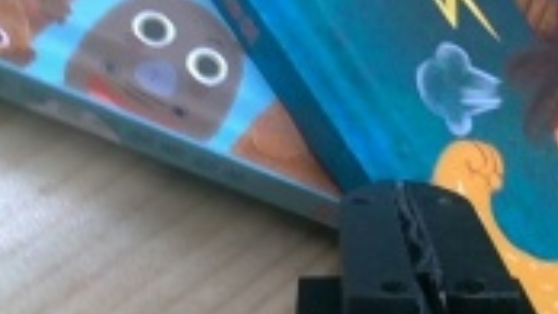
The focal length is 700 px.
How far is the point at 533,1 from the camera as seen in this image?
0.437 ft

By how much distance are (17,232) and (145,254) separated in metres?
0.02

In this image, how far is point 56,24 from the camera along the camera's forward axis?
105mm

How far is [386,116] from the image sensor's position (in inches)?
4.36

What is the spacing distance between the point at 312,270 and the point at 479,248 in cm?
5.2

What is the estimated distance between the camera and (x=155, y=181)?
12.4 cm

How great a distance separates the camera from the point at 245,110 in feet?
0.37

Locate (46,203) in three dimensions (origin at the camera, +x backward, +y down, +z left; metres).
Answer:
(-0.116, 0.008, 0.037)

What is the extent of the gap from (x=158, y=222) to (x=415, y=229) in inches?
2.02

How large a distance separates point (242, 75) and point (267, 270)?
0.04 metres

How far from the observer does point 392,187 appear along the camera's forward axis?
0.349 feet

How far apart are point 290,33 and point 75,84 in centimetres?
3.3

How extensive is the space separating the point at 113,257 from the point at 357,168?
4.3 centimetres

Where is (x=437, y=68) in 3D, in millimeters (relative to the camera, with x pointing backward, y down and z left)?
(-118, -15, -27)

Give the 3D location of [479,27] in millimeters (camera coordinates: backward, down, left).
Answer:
(-125, -23, -36)

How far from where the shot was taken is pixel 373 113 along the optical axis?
0.11m

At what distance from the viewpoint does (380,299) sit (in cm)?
7.3

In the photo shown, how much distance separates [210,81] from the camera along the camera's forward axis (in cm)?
11.1
